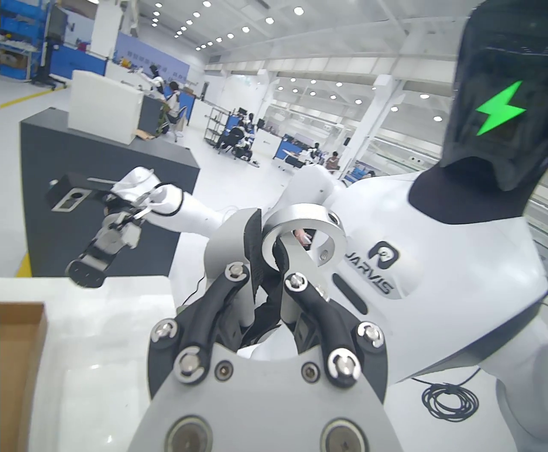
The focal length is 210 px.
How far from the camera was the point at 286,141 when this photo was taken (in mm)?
6376

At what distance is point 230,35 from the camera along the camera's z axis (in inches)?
239.62

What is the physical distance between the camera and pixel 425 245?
0.236m

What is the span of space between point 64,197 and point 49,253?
44.21 inches

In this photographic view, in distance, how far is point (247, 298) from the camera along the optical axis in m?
0.094

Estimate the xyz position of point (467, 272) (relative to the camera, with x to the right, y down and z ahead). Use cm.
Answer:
(21.9, 4.8, 21.0)

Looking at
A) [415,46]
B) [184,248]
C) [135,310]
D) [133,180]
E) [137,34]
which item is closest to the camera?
[133,180]

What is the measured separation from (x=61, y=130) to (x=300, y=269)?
118.4 cm

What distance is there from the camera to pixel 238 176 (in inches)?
178.90

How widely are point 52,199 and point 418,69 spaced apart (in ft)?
20.138

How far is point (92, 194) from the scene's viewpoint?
33.5cm

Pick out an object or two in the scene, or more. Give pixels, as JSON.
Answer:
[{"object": "silver metal ring collar", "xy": [305, 228]}]

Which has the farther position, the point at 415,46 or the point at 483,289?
the point at 415,46

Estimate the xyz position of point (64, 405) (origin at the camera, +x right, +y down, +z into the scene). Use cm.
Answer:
(-37.5, 32.7, 32.9)

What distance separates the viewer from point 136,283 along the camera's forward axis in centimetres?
61.5

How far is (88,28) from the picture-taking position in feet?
13.427

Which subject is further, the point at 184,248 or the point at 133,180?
the point at 184,248

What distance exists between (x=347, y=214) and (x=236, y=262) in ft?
0.874
